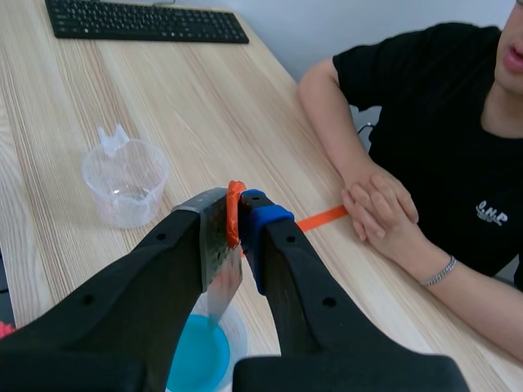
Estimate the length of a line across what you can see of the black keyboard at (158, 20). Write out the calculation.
True size ≈ 40.5 cm
Edge pixels: (50, 18), (239, 23)
Size in pixels = √((239 - 50)² + (23 - 18)²) = 189 px
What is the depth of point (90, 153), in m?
0.366
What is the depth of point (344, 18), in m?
0.805
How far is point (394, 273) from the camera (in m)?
0.509
